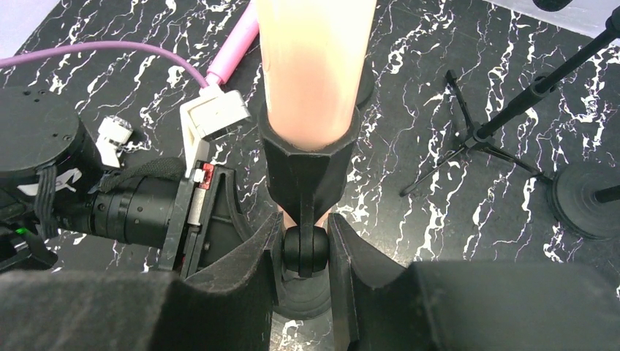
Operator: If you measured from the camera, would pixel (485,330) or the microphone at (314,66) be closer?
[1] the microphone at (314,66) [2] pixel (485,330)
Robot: [2] pixel (485,330)
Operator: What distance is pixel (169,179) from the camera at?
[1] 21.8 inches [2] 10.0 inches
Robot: [2] 10.0 inches
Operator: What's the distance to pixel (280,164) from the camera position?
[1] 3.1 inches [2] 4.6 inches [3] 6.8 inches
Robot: [2] 4.6 inches
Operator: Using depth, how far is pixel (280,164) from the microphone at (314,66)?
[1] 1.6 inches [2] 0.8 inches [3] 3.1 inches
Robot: [1] 1.6 inches
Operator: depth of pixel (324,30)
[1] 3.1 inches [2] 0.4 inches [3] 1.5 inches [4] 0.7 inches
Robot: [1] 3.1 inches
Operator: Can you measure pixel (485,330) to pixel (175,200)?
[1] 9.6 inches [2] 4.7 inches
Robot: [1] 9.6 inches
